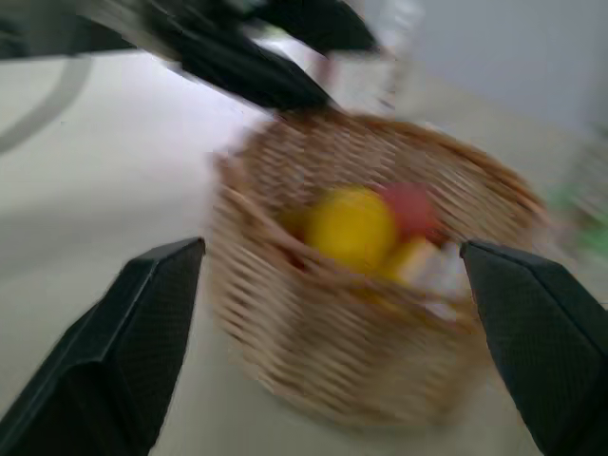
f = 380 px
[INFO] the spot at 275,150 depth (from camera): 11.2 inches.
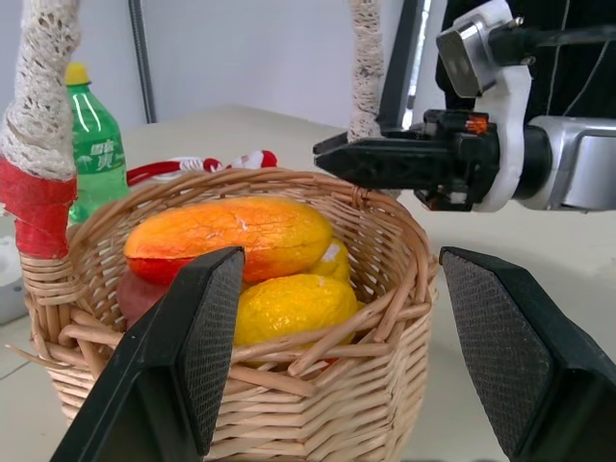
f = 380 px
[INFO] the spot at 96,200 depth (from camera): 14.0 inches.
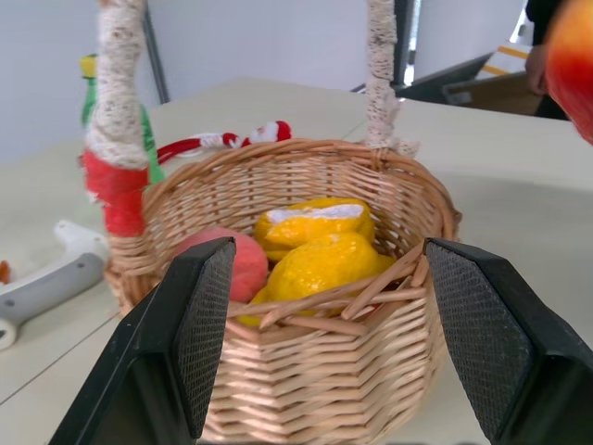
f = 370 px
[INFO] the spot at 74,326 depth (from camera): 11.1 inches.
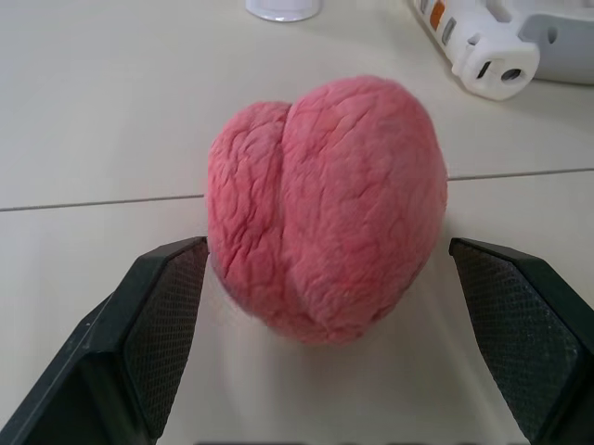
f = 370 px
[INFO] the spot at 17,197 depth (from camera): 5.0 inches.
